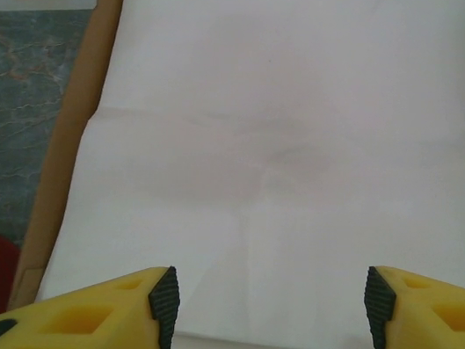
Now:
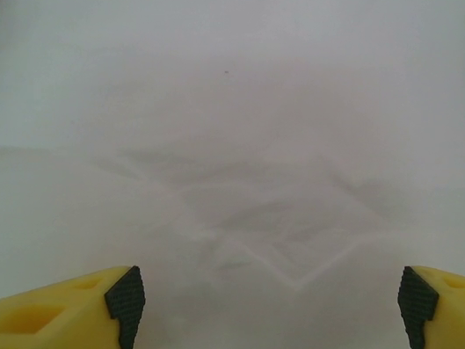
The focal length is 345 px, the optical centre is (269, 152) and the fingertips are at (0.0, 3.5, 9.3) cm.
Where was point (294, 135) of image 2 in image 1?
[313, 102]
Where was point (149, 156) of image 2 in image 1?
[217, 115]
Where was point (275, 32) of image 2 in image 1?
[303, 31]
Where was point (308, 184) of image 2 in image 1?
[322, 134]
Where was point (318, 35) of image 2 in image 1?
[334, 33]
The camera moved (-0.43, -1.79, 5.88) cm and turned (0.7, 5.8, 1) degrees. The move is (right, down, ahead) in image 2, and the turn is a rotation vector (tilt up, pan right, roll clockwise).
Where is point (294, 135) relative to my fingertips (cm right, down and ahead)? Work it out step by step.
Match in image 1: (313, 102)
Lens distortion: small
Without the rotation = (313, 102) rotated by (-0.7, -5.8, -1) degrees = (277, 106)
Shift in y = 106 - 135 = -29 px
Pixels from centre = 106 - 152 = -46 px
Depth = (focal length * move down - pixels from centre * move ahead) / shift = (345 * (-1.79) - (-46) * 5.88) / (-29) = (-617.55 - (-270.48)) / (-29) = -347.07 / (-29) = 12.0 cm
Right of the camera = (x - centre x) * depth / focal length = (294 - 269) * 12.0 / 345 = 0.9 cm
Down from the camera = (y - centre y) * depth / focal length = (135 - 152) * 12.0 / 345 = -0.6 cm
From the fingertips = (right, down, depth) - fingertips = (0.9, -0.6, 12.0) - (0.0, 3.5, 9.3) = (0.9, -4.1, 2.7) cm
Between the fingers? no
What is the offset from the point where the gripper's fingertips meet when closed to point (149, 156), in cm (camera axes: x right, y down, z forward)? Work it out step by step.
Match in image 1: (217, 115)
Lens distortion: small
Without the rotation = (217, 115) rotated by (-0.7, -5.8, -1) degrees = (180, 120)
Shift in y = 120 - 156 = -36 px
Pixels from centre = 120 - 152 = -32 px
Depth = (focal length * move down - pixels from centre * move ahead) / shift = (345 * (-1.79) - (-32) * 5.88) / (-36) = (-617.55 - (-188.16)) / (-36) = -429.39 / (-36) = 11.9 cm
Right of the camera = (x - centre x) * depth / focal length = (149 - 269) * 11.9 / 345 = -4.1 cm
Down from the camera = (y - centre y) * depth / focal length = (156 - 152) * 11.9 / 345 = 0.1 cm
From the fingertips = (right, down, depth) - fingertips = (-4.1, 0.1, 11.9) - (0.0, 3.5, 9.3) = (-4.1, -3.4, 2.6) cm
Between the fingers? no
